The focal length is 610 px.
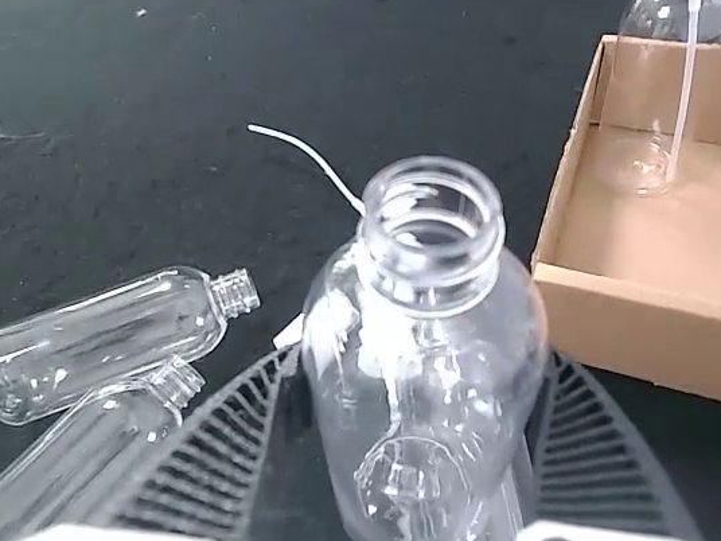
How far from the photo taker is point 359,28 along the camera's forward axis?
389 millimetres

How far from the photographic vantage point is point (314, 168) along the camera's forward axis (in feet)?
1.040

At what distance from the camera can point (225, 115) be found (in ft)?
1.147

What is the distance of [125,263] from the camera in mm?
306

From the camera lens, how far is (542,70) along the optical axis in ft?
1.179

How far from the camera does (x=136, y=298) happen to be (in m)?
0.286

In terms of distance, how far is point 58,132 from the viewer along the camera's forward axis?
368mm

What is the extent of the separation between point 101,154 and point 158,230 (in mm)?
73

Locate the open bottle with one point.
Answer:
[420,359]

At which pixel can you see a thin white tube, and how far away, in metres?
(312, 154), 0.311 metres

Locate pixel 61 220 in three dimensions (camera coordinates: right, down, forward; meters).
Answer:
(-0.158, -0.027, 0.329)

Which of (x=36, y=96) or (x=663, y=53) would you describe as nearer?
(x=663, y=53)

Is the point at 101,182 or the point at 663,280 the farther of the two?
the point at 101,182

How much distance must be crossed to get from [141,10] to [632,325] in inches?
14.97

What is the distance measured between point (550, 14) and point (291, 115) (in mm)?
186

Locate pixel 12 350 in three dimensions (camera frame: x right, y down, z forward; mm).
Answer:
(-154, 35, 278)

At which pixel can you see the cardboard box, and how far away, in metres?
(655,334), 0.213 metres

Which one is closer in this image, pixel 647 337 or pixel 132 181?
pixel 647 337

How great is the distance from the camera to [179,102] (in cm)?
36.2

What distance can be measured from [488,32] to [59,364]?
1.019 ft
